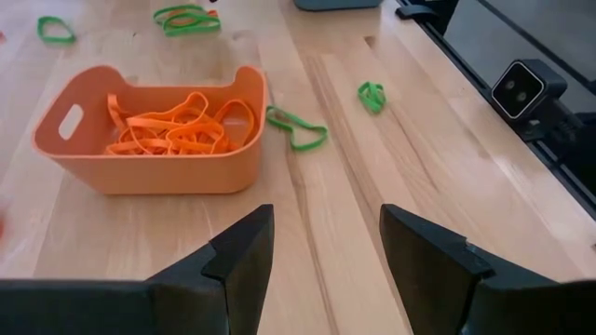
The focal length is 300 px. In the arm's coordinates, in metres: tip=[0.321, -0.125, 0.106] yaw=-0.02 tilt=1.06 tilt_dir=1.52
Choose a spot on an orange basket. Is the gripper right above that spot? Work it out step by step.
Orange basket: at (149, 140)
Where the gripper would land: (308, 312)
Error right in the picture ≈ -0.127 m
Error up in the picture ≈ 0.120 m
Picture right, in the arm's axes = (cos(yaw), sin(yaw)) = (cos(-0.02), sin(-0.02)) = (1.000, -0.020)
Picture up, in the arm's axes = (-sin(yaw), cos(yaw)) = (0.020, 1.000)
Move = error right × picture right + error up × picture up = -0.127 × (1.000, -0.020) + 0.120 × (0.020, 1.000) = (-0.125, 0.123) m
Goal = tip + move = (0.321, -0.125) + (-0.125, 0.123) = (0.196, -0.002) m
Length of the move = √((-0.125)² + 0.123²) = 0.175 m
Lined up (within 0.02 m)? 0.175 ≥ 0.02, so no
